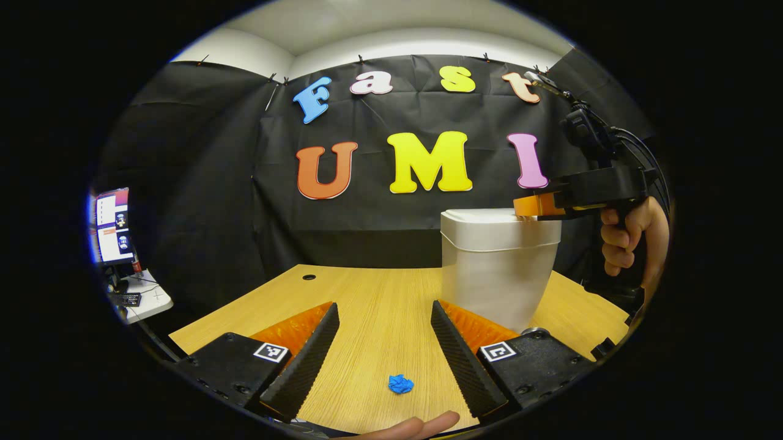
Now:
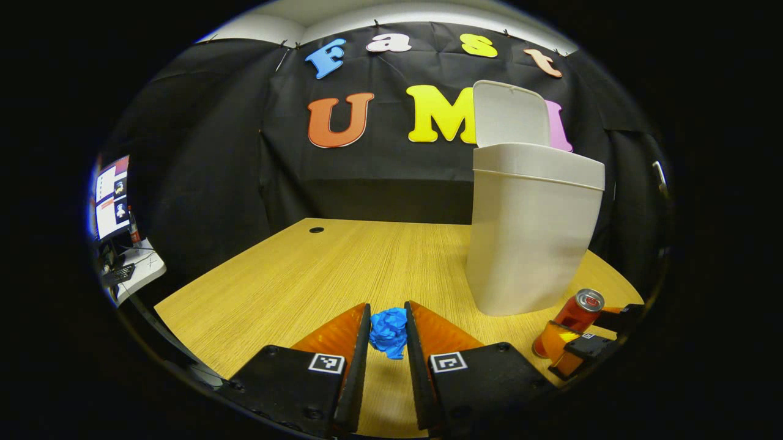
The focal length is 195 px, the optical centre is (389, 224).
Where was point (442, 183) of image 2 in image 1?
[422, 231]
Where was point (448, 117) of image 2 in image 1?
[426, 166]
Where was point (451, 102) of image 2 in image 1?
[429, 150]
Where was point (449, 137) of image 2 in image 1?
[427, 186]
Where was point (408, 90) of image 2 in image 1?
[389, 139]
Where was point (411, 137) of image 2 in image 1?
[392, 188]
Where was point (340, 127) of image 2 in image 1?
[327, 178]
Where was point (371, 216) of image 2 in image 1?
[359, 262]
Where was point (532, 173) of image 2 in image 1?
[483, 247]
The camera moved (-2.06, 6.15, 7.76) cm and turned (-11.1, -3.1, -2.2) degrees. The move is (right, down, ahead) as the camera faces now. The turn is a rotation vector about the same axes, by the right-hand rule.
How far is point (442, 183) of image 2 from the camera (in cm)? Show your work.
In image 1: (422, 231)
Lens distortion: too large to triangulate
Depth by eye ≈ 70.8 cm
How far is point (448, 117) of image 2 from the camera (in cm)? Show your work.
In image 1: (426, 166)
Lens distortion: too large to triangulate
Depth by eye ≈ 67.8 cm
